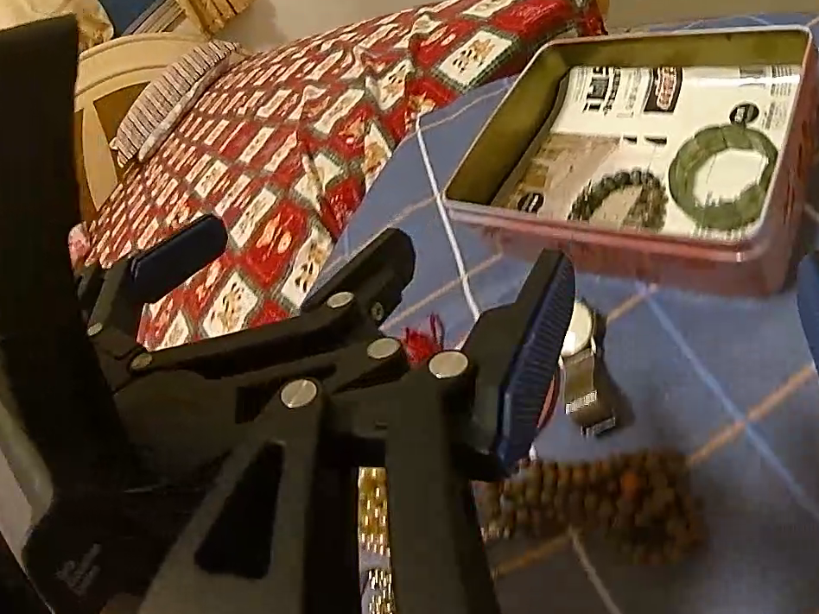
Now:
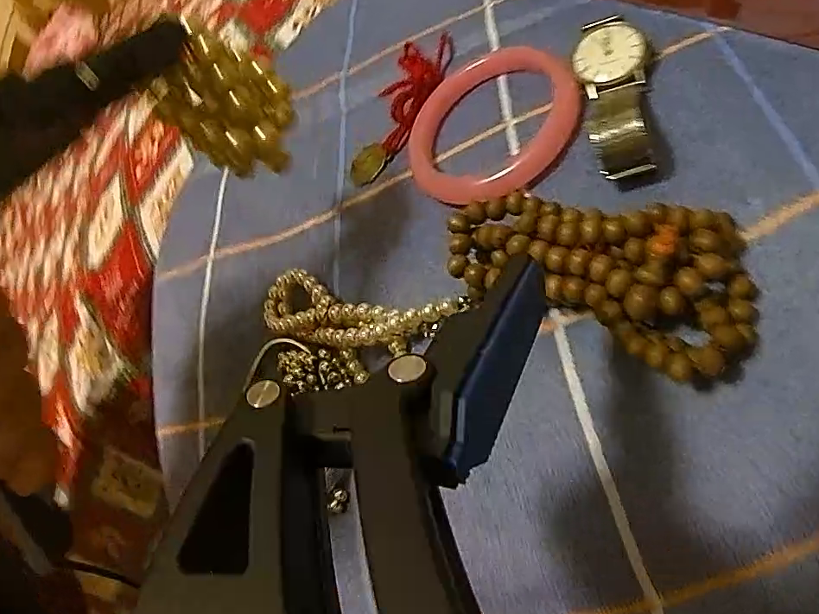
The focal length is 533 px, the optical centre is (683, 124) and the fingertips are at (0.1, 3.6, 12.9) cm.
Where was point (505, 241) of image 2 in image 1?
[523, 491]
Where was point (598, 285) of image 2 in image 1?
[592, 514]
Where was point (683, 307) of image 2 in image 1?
[652, 523]
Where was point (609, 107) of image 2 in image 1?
[575, 380]
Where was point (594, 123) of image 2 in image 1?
[566, 390]
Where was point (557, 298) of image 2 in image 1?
[568, 522]
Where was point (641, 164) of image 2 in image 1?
[606, 419]
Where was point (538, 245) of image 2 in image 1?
[545, 494]
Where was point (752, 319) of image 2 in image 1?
[702, 522]
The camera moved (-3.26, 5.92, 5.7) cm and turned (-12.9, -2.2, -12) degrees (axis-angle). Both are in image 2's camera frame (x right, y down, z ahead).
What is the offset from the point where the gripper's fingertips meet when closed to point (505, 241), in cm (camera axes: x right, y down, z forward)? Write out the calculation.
In image 1: (523, 491)
Lens distortion: too large to triangulate
Depth by eye ≈ 15.1 cm
Right of the camera ≈ -5.3 cm
Down from the camera ≈ 3.5 cm
Offset = (right, down, depth) − fingertips = (-5.3, 3.5, 15.1) − (0.1, 3.6, 12.9) = (-5.4, -0.1, 2.2) cm
Between the fingers? no
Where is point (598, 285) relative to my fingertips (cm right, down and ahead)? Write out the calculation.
In image 1: (592, 514)
Lens distortion: too large to triangulate
Depth by eye ≈ 13.9 cm
Right of the camera ≈ -2.3 cm
Down from the camera ≈ 4.4 cm
Offset = (right, down, depth) − fingertips = (-2.3, 4.4, 13.9) − (0.1, 3.6, 12.9) = (-2.4, 0.8, 1.0) cm
Between the fingers? maybe
